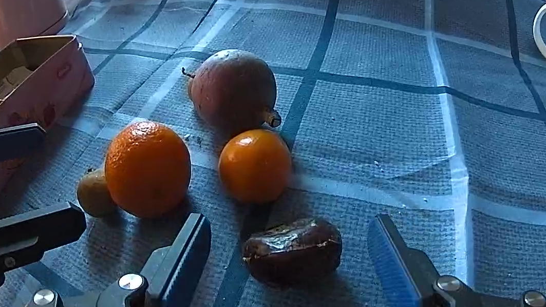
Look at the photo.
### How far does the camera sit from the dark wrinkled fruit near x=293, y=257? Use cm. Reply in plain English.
The dark wrinkled fruit near x=293, y=257 lies at roughly 10.4 cm from the camera.

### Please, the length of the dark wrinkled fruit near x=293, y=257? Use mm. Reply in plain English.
Lengthwise, the dark wrinkled fruit near x=293, y=257 comes in at around 36 mm.

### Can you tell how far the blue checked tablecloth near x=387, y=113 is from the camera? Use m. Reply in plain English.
From where the picture was taken, the blue checked tablecloth near x=387, y=113 is about 0.205 m away.

